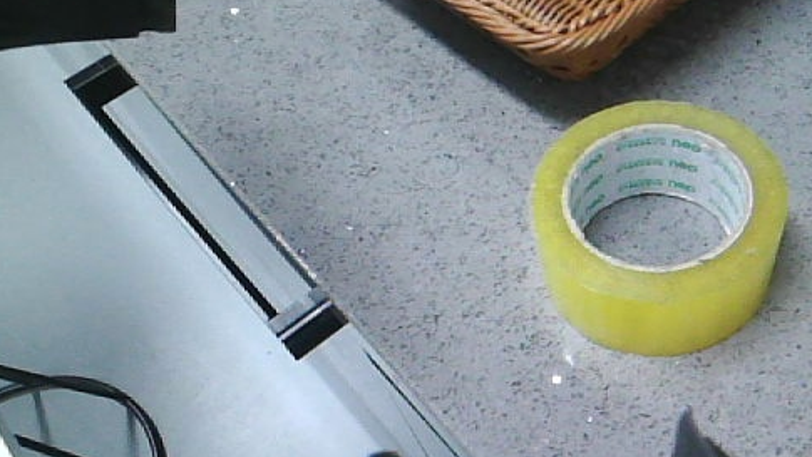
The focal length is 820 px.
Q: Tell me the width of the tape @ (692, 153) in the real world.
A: around 10 centimetres
